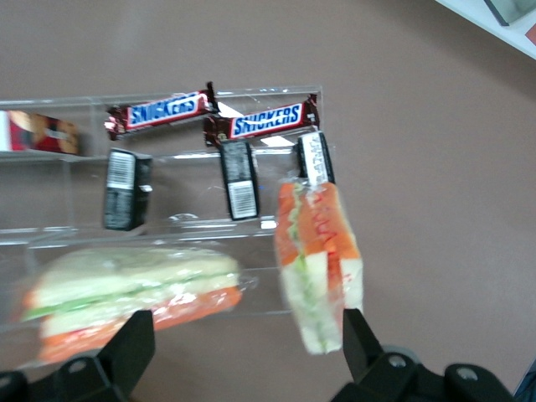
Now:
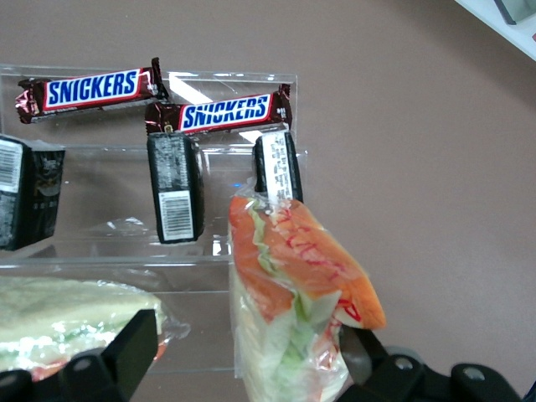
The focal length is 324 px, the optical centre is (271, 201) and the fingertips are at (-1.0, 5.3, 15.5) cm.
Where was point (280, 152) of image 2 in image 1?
[317, 147]
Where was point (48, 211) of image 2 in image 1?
[143, 204]
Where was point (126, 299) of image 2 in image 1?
[214, 258]
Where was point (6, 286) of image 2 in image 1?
[134, 251]
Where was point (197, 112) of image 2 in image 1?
[244, 122]
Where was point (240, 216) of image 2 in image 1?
[287, 198]
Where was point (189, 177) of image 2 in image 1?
[251, 170]
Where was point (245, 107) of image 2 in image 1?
[282, 115]
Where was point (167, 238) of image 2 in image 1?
[237, 216]
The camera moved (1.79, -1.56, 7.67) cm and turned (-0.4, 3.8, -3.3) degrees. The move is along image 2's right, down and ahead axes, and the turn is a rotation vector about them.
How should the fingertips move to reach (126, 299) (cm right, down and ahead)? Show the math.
Same point in image 1: (214, 258)
Lens distortion: small
Corrected for the turn = (214, 258) rotated by (0.4, -3.8, 3.3) degrees = (188, 252)
Disparity in x = 188 - 126 = 62 px
Pixels from centre = 188 - 271 = -83 px
Depth = (focal length * move right - pixels from centre * move ahead) / disparity = (324 * 1.79 - (-83) * 7.67) / 62 = (579.96 - (-636.61)) / 62 = 1216.57 / 62 = 19.6 cm
Right of the camera = (x - centre x) * depth / focal length = (126 - 271) * 19.6 / 324 = -8.8 cm
Down from the camera = (y - centre y) * depth / focal length = (299 - 201) * 19.6 / 324 = 5.9 cm
Offset = (right, down, depth) - fingertips = (-8.8, 5.9, 19.6) - (-1.0, 5.3, 15.5) = (-7.8, 0.6, 4.1) cm
If I closed now, would that point be between the fingertips? no
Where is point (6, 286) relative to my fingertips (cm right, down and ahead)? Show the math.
Same point in image 1: (134, 251)
Lens distortion: small
Corrected for the turn = (134, 251) rotated by (0.4, -3.8, 3.3) degrees = (105, 241)
Disparity in x = 105 - 6 = 99 px
Pixels from centre = 105 - 271 = -166 px
Depth = (focal length * move right - pixels from centre * move ahead) / disparity = (324 * 1.79 - (-166) * 7.67) / 99 = (579.96 - (-1273.22)) / 99 = 1853.18 / 99 = 18.7 cm
Right of the camera ~ -15.5 cm
Down from the camera ~ 5.0 cm
Offset = (right, down, depth) - fingertips = (-15.5, 5.0, 18.7) - (-1.0, 5.3, 15.5) = (-14.5, -0.3, 3.2) cm
If I closed now, would that point be between the fingertips? no
